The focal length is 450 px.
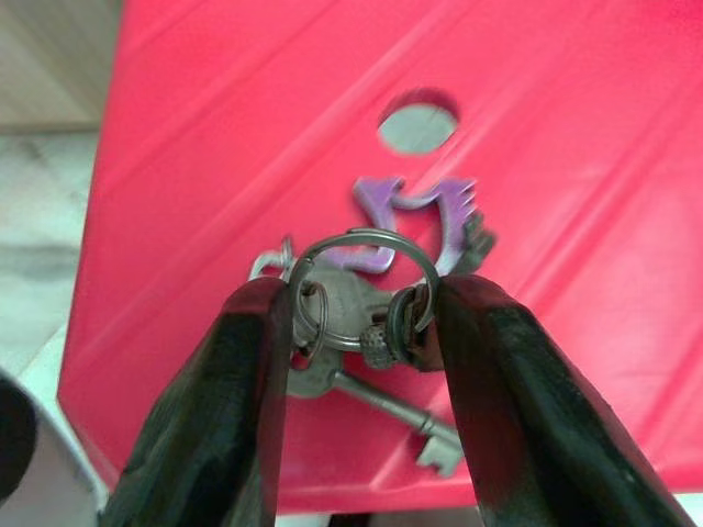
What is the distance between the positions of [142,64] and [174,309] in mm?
108

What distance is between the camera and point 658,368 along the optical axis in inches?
4.65

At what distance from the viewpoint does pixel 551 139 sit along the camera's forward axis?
0.493ft

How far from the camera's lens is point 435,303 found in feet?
0.336

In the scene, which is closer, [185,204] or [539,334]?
[539,334]

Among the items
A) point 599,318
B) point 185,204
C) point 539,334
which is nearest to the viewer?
point 539,334

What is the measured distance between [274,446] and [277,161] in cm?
11.1

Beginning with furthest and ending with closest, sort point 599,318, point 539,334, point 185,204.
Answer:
point 185,204, point 599,318, point 539,334

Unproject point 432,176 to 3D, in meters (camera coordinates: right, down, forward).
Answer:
(0.028, -0.029, 0.151)

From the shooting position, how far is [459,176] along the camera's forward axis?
149mm

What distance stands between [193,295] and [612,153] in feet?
0.475

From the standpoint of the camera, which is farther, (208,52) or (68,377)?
(208,52)

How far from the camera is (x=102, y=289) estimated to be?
0.144 meters

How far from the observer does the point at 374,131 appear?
0.162m

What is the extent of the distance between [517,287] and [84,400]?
5.21 inches

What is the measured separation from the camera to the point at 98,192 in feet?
0.520

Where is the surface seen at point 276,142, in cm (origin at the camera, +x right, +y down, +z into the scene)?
(-2.6, -4.3, 16.3)

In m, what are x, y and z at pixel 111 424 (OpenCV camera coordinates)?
(-0.069, 0.048, 0.129)

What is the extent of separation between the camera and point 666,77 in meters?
0.156

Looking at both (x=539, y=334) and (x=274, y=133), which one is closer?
(x=539, y=334)

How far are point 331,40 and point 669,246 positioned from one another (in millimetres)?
141

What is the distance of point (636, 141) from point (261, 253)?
130 mm

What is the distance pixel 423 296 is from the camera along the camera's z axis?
0.368 ft
